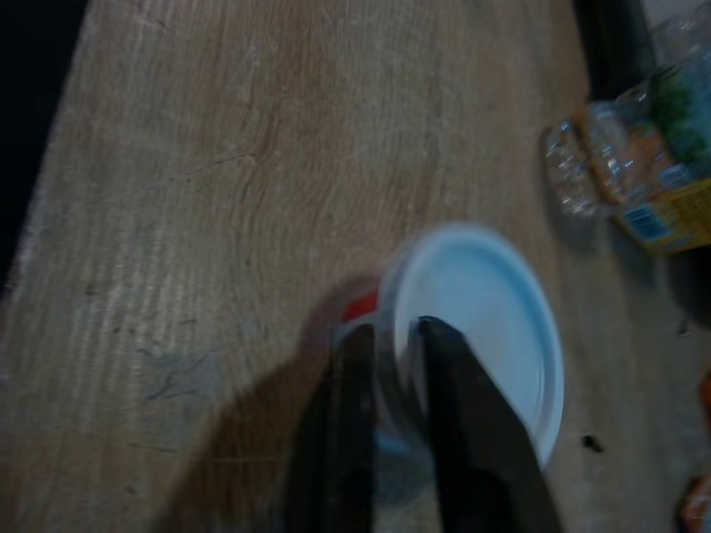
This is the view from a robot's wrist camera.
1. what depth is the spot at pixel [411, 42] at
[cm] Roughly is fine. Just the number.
21
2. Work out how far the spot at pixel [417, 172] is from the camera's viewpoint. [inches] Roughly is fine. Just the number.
7
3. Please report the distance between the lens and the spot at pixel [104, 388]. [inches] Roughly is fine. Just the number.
4
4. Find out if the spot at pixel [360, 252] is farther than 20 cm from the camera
nope
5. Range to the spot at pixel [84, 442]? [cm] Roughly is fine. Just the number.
10
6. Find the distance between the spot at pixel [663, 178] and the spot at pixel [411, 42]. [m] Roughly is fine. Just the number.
0.15
